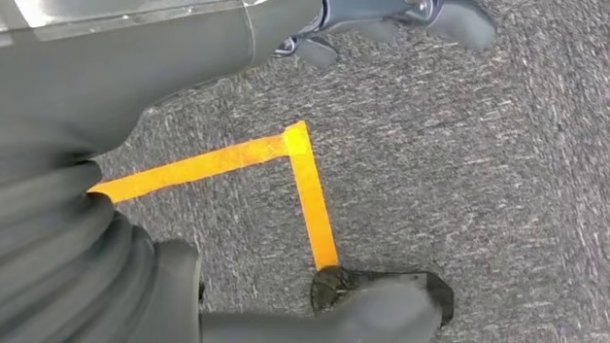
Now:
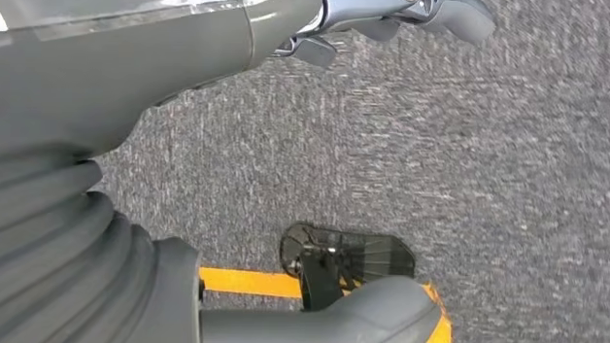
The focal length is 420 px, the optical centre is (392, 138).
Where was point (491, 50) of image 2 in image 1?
[474, 60]
